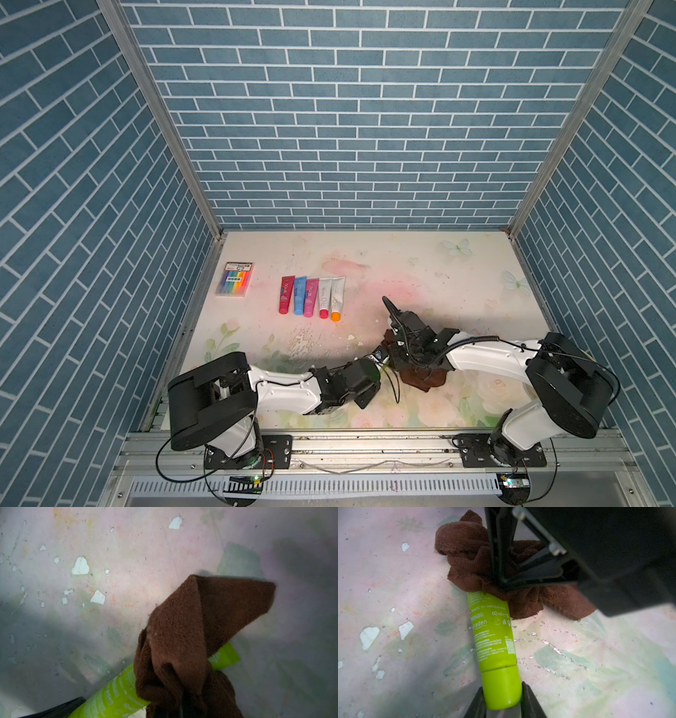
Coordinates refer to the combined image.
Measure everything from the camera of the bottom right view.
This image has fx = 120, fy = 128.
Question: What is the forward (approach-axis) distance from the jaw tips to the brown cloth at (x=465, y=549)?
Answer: Approx. 0.05 meters.

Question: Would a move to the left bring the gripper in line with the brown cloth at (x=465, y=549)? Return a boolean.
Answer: True

